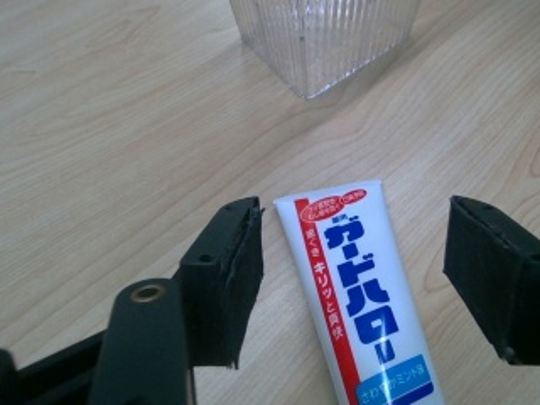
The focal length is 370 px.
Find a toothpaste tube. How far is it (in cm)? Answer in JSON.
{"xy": [336, 218], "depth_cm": 18.8}
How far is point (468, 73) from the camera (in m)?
0.247
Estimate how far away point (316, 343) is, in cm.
17.9
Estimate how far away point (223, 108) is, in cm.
23.6
